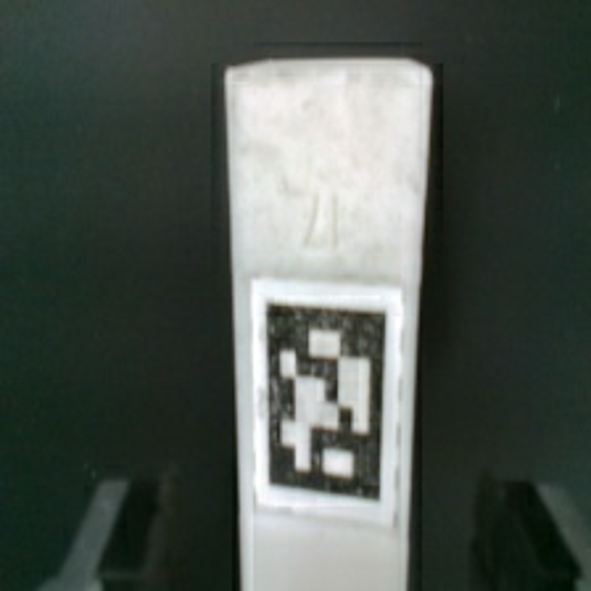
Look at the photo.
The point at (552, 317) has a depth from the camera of 3.7 inches.
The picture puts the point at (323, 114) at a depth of 2.5 inches.
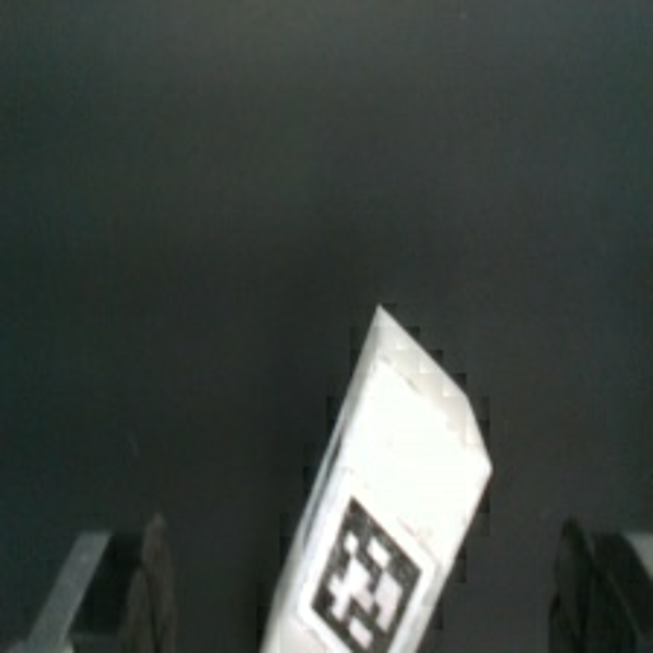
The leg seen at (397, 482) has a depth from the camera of 4.3 inches.
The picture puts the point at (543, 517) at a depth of 5.4 inches.
